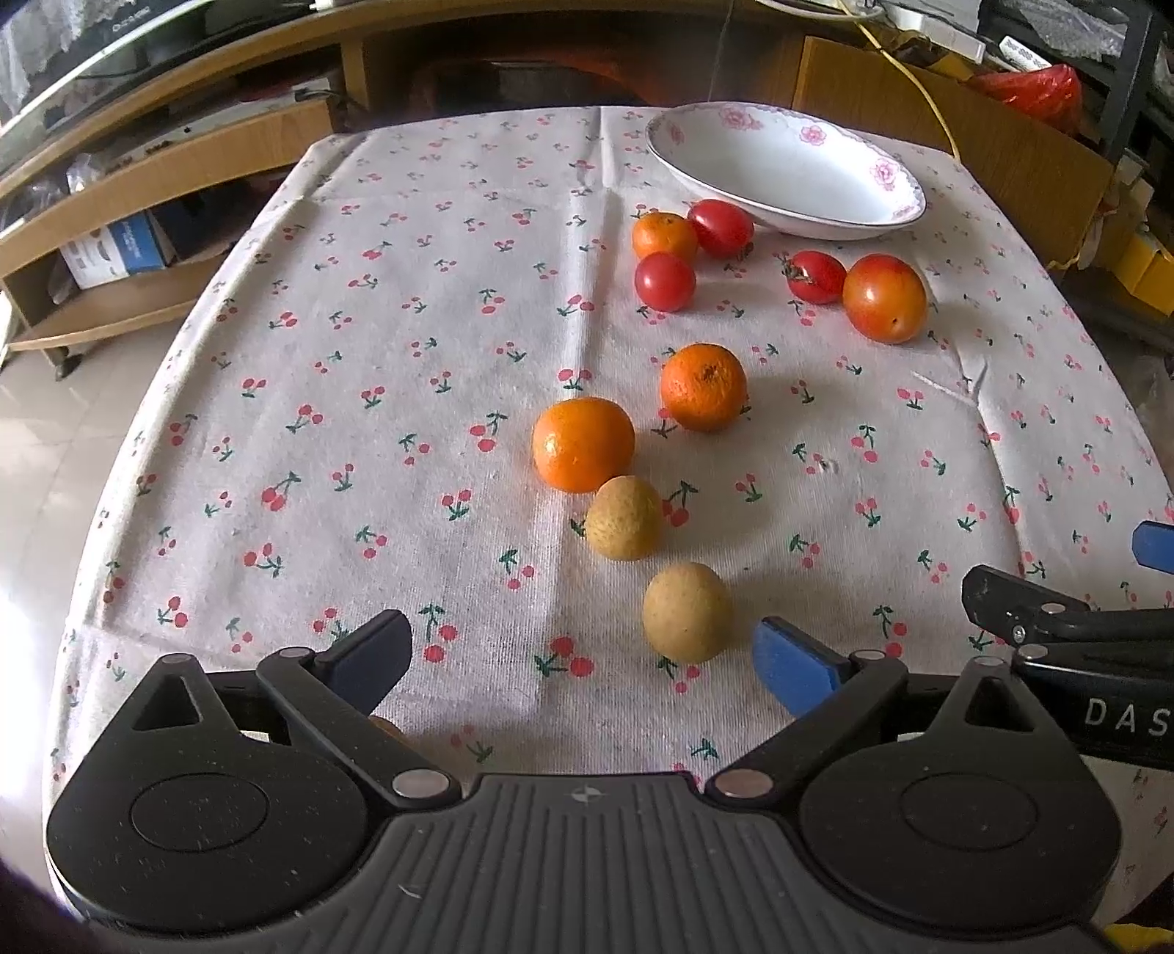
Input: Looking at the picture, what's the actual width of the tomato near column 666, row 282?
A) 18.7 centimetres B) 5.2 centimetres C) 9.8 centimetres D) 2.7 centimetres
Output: D
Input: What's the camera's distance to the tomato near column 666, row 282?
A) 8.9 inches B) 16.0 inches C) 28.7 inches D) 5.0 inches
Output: A
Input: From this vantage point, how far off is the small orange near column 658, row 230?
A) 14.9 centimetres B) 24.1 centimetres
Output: B
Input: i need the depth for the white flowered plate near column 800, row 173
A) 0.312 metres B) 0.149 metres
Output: A
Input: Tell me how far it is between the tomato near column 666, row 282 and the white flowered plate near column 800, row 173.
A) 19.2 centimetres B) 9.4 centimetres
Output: A
